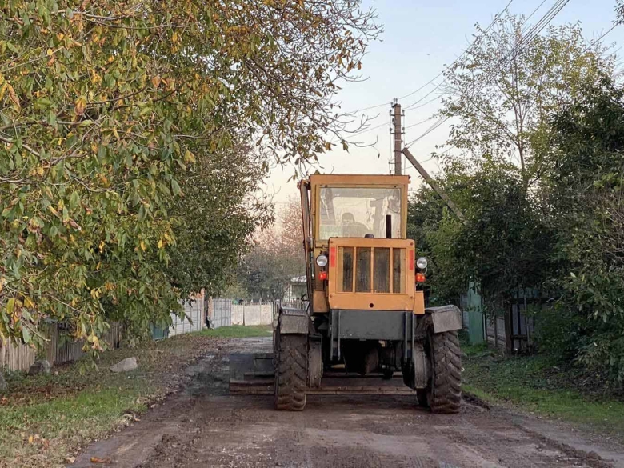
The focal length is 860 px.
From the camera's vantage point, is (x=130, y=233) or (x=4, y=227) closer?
(x=4, y=227)

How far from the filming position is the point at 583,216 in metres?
14.3

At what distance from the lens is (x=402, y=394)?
15134 millimetres

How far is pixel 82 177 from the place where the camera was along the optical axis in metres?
8.27

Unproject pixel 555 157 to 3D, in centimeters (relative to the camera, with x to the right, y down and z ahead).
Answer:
(504, -159, 1796)

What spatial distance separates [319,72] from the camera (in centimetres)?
1241

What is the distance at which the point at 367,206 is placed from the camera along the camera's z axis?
1329 centimetres

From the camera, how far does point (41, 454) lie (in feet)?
27.8

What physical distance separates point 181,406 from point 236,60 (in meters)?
5.29

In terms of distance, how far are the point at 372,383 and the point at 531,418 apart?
3485 mm

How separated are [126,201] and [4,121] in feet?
7.73

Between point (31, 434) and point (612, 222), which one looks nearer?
point (31, 434)

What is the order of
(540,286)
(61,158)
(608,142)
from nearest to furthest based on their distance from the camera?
(61,158) → (608,142) → (540,286)

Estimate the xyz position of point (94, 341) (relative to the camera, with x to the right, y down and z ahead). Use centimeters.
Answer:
(-174, 86, 685)

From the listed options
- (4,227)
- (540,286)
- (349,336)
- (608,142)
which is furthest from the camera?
(540,286)

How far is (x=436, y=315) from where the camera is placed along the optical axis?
1228cm

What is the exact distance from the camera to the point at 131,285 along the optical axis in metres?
12.8

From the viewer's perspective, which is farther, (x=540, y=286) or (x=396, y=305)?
(x=540, y=286)

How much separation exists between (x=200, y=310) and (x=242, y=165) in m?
29.1

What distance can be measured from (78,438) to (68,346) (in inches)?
488

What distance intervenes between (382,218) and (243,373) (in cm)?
346

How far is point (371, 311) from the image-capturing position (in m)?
12.3

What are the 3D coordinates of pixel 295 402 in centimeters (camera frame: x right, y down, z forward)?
(-23, 241, 1227)
